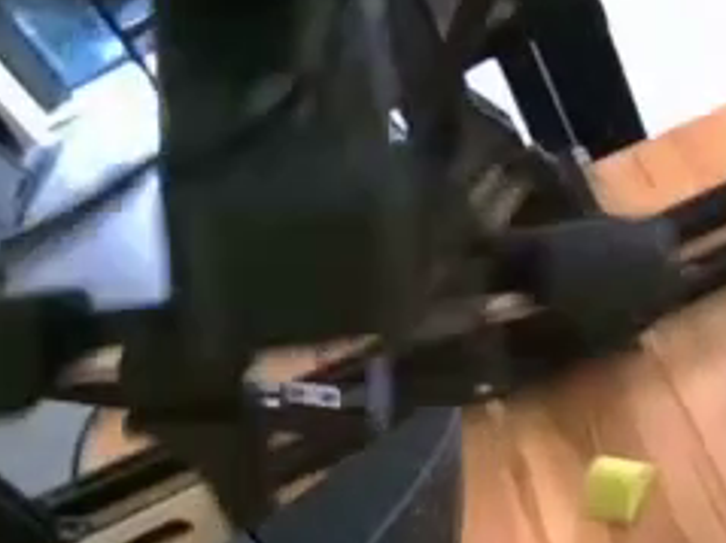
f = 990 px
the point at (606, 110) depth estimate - 100.6cm.
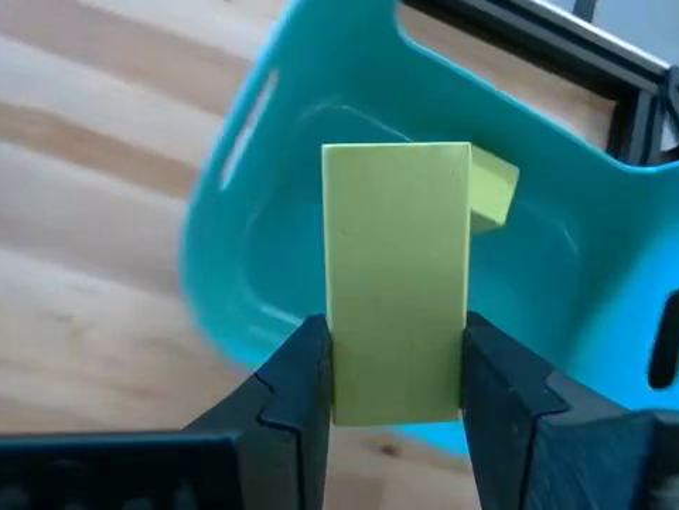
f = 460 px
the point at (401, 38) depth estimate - 19.0cm.
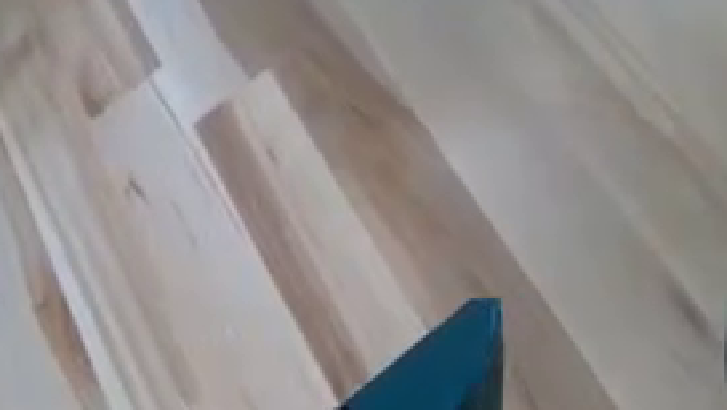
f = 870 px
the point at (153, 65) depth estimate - 44.2cm.
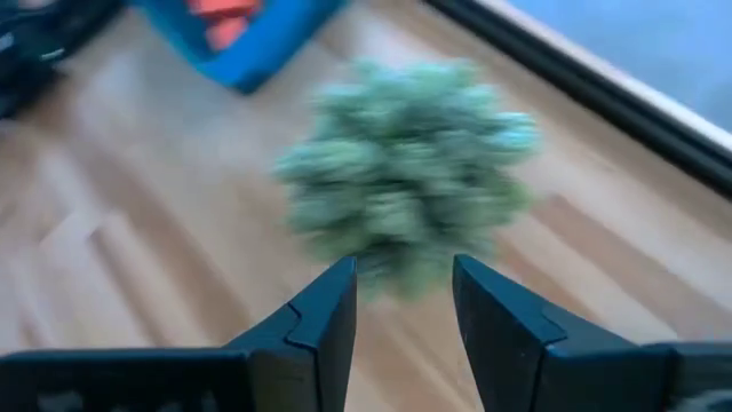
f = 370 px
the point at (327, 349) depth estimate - 6.7cm.
